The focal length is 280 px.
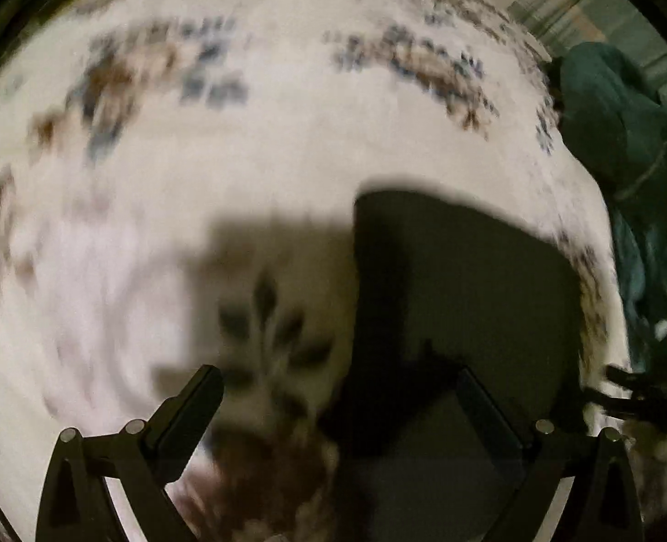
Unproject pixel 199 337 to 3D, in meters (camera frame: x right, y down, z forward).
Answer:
(-0.070, 0.034, 0.131)

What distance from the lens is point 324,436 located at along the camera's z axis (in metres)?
0.136

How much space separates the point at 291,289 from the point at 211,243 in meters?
0.052

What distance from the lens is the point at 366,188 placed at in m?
0.185

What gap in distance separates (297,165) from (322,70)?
0.114 m

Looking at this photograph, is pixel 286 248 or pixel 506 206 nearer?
pixel 286 248

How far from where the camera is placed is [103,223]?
0.407 feet

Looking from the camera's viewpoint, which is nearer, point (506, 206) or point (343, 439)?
point (343, 439)

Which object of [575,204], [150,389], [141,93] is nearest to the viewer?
[150,389]

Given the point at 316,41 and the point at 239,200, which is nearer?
the point at 239,200

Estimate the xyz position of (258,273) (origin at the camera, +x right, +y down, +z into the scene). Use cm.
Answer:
(-4.1, 0.1, 14.8)

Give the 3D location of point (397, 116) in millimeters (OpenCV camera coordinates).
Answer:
(55, -136, 214)

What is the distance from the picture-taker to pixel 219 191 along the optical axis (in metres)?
0.152

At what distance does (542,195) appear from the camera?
0.884ft

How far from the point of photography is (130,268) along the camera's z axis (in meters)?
0.126

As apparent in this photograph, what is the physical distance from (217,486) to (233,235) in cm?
14.2

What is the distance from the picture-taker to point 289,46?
0.657 ft

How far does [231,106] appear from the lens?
0.167 metres

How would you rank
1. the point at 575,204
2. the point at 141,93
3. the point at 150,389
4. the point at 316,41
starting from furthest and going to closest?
1. the point at 575,204
2. the point at 316,41
3. the point at 141,93
4. the point at 150,389

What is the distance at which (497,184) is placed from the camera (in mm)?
237

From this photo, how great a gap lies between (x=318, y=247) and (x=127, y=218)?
4.67 inches

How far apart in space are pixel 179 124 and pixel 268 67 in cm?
9.3

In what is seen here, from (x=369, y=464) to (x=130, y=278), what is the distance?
0.169 metres
